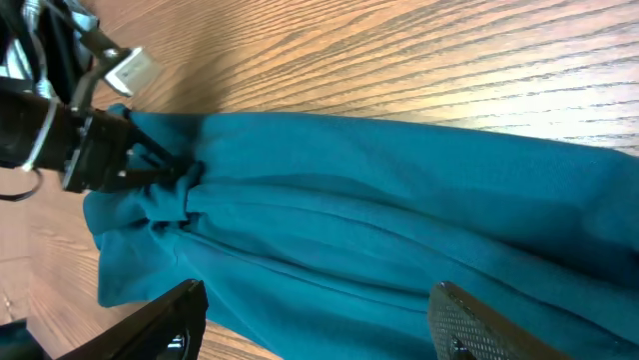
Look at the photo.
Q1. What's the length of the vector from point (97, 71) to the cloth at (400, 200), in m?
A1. About 0.261 m.

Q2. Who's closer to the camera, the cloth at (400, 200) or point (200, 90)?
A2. The cloth at (400, 200).

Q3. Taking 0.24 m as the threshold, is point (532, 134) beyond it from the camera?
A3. No.

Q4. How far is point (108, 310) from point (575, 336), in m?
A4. About 0.606 m.

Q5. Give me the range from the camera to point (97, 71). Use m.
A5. About 0.262 m.

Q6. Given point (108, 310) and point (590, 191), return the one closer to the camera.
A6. Point (590, 191).

